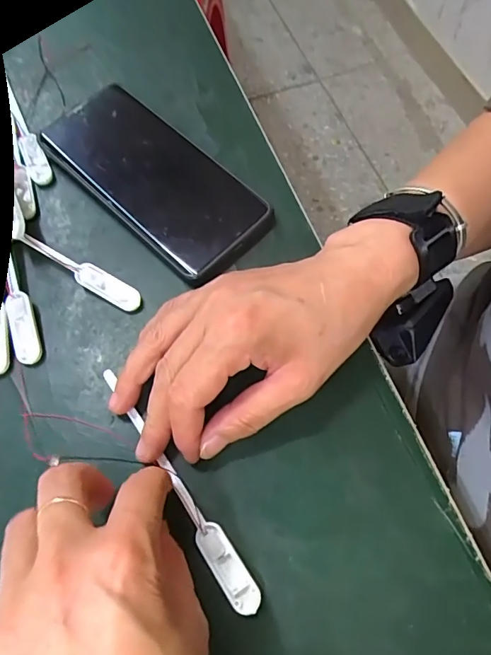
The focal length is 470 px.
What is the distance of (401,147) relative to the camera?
1.238 meters

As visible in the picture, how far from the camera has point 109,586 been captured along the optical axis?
15.4cm

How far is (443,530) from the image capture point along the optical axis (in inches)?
9.48

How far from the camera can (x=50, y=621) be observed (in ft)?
0.494

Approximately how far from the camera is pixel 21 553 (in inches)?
6.84

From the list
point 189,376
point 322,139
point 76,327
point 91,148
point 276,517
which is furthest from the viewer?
point 322,139

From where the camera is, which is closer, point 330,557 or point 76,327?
point 330,557

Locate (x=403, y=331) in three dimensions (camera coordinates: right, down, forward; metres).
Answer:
(0.094, 0.002, 0.278)

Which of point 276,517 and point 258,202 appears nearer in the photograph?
point 276,517

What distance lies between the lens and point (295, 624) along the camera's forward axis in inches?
8.78

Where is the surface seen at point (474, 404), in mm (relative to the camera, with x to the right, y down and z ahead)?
(158, 53, 323)

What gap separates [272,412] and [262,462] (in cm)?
3.4

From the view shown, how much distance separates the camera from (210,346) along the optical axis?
219 millimetres

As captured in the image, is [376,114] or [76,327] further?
[376,114]

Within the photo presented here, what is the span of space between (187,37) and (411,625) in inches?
16.72

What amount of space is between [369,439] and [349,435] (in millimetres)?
11

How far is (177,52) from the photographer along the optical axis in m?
0.367

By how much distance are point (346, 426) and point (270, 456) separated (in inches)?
1.79

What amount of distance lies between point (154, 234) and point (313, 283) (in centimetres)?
12.3

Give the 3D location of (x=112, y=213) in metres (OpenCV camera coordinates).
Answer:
(-0.090, -0.077, 0.314)

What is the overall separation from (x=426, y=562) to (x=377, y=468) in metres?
0.050

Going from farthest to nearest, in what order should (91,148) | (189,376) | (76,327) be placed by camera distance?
(91,148) > (76,327) > (189,376)

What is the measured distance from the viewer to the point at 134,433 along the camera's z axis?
26.2 cm
